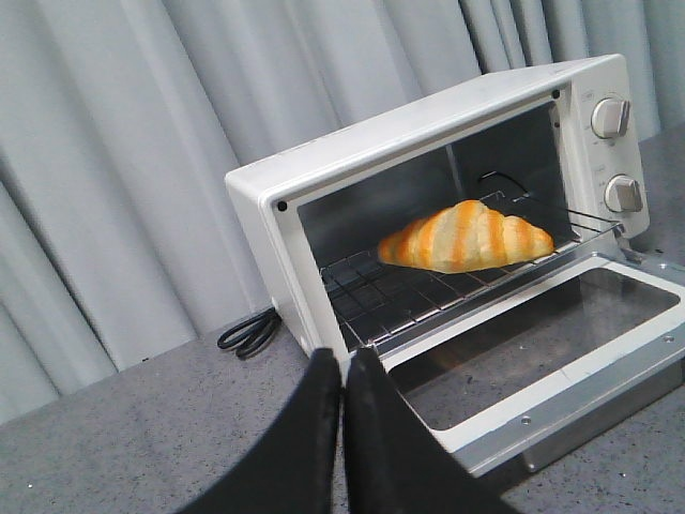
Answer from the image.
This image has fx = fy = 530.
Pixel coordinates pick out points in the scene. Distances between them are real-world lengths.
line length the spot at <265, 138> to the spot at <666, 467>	53.4 centimetres
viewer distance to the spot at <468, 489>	6.5 centimetres
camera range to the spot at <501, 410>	35.0 centimetres
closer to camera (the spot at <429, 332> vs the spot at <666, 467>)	the spot at <666, 467>
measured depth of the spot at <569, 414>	32.9 centimetres
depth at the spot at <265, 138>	67.7 centimetres
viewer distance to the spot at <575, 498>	31.3 centimetres
